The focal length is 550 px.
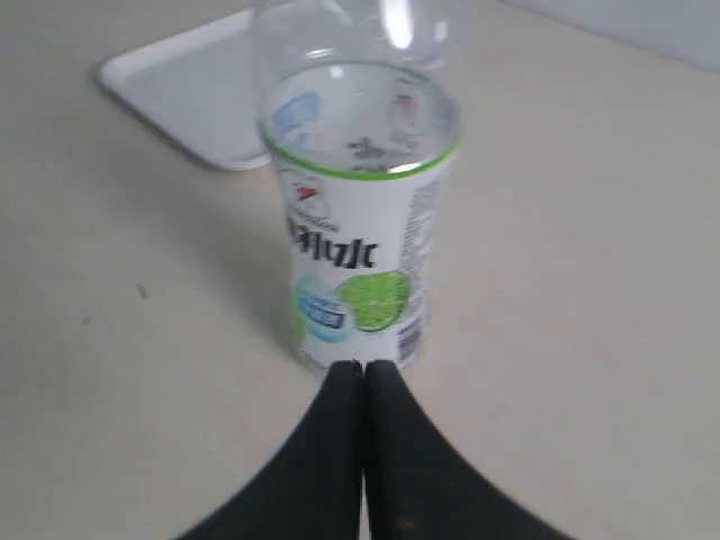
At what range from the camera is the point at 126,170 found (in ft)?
1.273

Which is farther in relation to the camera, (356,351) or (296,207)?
(356,351)

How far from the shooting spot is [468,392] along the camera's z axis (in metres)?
0.274

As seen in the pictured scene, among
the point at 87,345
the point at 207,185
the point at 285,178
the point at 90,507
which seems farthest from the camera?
the point at 207,185

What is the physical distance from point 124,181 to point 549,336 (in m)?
0.290

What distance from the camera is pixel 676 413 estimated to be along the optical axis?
10.56 inches

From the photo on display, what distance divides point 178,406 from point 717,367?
270 millimetres

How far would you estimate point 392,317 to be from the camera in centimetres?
23.5

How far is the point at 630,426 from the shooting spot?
0.863 ft

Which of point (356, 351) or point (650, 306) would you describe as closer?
point (356, 351)

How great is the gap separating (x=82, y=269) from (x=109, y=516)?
148 millimetres

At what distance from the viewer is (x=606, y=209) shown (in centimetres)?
36.4

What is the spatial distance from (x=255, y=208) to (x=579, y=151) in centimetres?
23.6

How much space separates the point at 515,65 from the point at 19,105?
0.410 m

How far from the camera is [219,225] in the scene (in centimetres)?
35.3

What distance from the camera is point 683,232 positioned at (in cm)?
35.0

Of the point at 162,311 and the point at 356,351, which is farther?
the point at 162,311

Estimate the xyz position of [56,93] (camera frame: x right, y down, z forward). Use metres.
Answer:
(-0.244, -0.124, 0.453)

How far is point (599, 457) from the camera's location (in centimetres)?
25.3

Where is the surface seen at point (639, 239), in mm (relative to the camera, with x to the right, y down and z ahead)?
(174, -5, 346)

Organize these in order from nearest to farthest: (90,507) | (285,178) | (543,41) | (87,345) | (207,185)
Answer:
1. (285,178)
2. (90,507)
3. (87,345)
4. (207,185)
5. (543,41)

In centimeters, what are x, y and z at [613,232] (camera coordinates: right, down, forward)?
(16.0, -0.9, 34.9)

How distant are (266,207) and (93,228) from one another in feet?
0.351
